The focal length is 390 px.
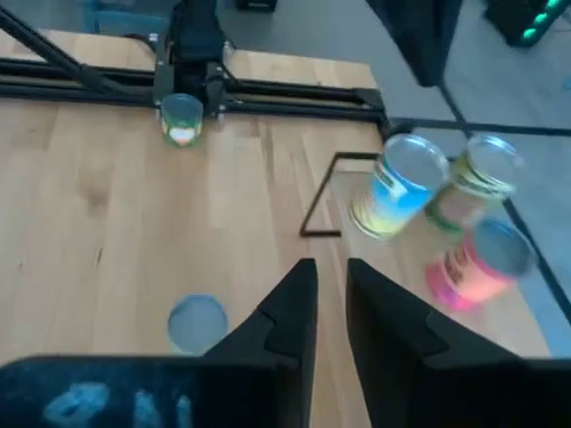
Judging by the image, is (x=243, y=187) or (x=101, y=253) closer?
(x=101, y=253)

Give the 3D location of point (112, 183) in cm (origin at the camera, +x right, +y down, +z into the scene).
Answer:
(-25.5, -4.5, 56.4)

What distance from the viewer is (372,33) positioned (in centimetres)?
258.5

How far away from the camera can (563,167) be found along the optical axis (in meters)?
2.245

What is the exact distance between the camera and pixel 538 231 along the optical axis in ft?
6.235

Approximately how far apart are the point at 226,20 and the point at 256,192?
80.48 inches

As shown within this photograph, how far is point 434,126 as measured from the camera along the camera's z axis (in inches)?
85.63

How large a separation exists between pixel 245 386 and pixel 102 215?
557mm

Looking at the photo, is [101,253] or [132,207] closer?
[101,253]

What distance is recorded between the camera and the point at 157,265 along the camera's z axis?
0.510 metres

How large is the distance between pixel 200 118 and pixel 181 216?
167mm

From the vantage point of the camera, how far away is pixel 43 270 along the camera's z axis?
0.474 m

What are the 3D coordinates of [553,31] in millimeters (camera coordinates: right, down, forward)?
(2353, -1600, 3329)

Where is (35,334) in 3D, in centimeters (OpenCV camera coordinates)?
(-28.4, 13.7, 43.3)

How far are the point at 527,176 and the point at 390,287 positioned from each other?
2.443 m

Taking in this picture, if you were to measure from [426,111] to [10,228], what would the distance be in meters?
2.186

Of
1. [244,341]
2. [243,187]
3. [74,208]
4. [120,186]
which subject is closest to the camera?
[244,341]

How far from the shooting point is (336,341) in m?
0.506

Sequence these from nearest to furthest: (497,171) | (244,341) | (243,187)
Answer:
(244,341) → (497,171) → (243,187)

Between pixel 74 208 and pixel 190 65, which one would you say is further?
pixel 190 65

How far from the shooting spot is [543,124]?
2.464 m

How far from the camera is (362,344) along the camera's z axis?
86mm

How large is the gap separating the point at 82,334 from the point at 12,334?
0.073 metres
